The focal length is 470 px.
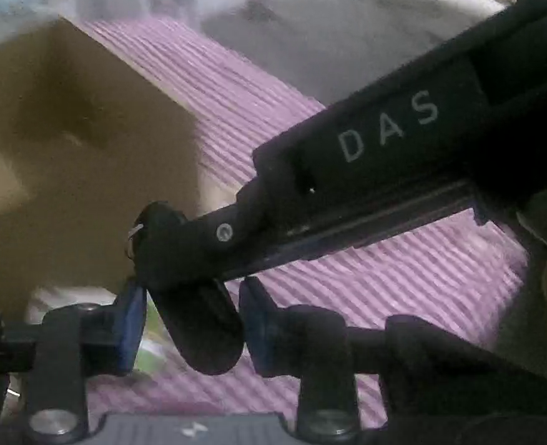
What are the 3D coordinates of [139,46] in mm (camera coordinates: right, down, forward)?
(-163, -219, 535)

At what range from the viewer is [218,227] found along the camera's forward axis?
10.4cm

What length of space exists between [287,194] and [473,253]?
28.1 cm

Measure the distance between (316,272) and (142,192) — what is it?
13.0 cm

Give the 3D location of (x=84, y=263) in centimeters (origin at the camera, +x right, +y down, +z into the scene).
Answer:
(-10.2, 2.4, 24.1)

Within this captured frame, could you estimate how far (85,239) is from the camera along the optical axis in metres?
0.230

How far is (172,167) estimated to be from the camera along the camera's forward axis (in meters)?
0.244

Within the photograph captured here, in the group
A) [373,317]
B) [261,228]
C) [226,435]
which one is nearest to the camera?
[226,435]

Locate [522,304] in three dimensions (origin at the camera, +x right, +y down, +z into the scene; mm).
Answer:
(177, 60, 292)

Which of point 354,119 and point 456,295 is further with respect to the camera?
point 456,295

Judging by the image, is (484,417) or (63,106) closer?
(484,417)

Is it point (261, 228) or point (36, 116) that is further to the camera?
point (36, 116)

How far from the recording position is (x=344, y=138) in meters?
0.077

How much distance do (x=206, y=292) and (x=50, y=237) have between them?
0.132 m

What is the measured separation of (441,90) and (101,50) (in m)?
0.285

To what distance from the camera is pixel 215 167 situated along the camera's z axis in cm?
37.7

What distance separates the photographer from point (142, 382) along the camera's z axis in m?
0.245

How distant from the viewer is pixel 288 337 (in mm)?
104

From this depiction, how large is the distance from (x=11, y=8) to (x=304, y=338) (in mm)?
1496

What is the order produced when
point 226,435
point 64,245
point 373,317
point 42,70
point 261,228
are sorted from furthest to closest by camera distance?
1. point 42,70
2. point 373,317
3. point 64,245
4. point 261,228
5. point 226,435

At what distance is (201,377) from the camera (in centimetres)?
25.1

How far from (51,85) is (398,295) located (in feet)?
1.073

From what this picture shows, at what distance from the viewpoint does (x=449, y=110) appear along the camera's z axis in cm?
6.8
